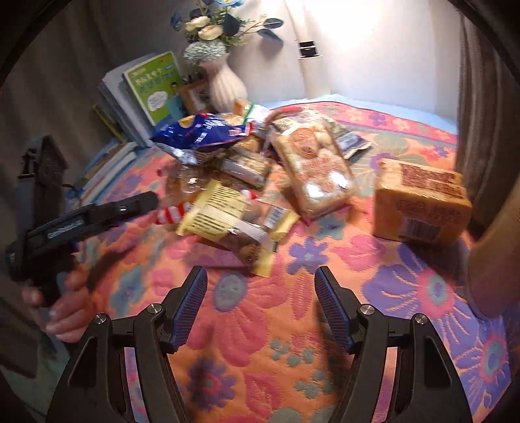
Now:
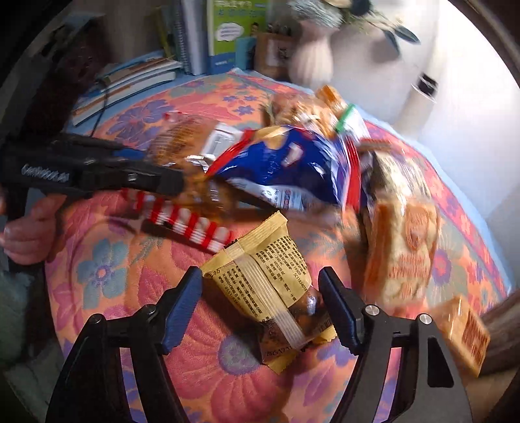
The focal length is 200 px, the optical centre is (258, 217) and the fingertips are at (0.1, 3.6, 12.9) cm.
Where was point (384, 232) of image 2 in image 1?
[284, 160]
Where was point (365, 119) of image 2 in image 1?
[272, 107]
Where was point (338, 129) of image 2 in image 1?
[242, 124]
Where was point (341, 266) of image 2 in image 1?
[282, 204]
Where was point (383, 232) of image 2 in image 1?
[284, 161]
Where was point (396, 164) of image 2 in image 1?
[292, 119]
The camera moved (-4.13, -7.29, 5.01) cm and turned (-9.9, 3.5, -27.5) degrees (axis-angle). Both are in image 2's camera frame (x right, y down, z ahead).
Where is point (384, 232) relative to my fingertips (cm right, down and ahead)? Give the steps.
Same point in image 1: (284, 160)
Lens distortion: significant, but it mostly cancels in the depth
With the camera's turn undone = (284, 160) rotated by (9.9, -3.5, 27.5) degrees = (306, 140)
Disparity in y = 140 - 232 = -92 px
Pixels from centre = 140 - 217 = -77 px
Depth = (focal length × move down - pixels from centre × move ahead) / disparity = (200 × (-7.29) - (-77) × 5.01) / (-92) = (-1458 - (-385.77)) / (-92) = -1072.23 / (-92) = 11.7 cm
Right of the camera ≈ 8.6 cm
Down from the camera ≈ 1.0 cm
From the fingertips = (right, down, depth) - fingertips = (8.6, 1.0, 11.7) - (0.1, 3.6, 12.9) = (8.5, -2.6, -1.2) cm
Would the fingertips close on that exact spot? no
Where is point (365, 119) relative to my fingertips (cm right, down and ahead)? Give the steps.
Same point in image 1: (272, 107)
Lens distortion: too large to triangulate
Estimated depth ≈ 24.4 cm
Right of the camera ≈ 16.1 cm
Down from the camera ≈ -14.8 cm
From the fingertips = (right, down, depth) - fingertips = (16.1, -14.8, 24.4) - (0.1, 3.6, 12.9) = (16.0, -18.4, 11.5) cm
Would the fingertips close on that exact spot? no
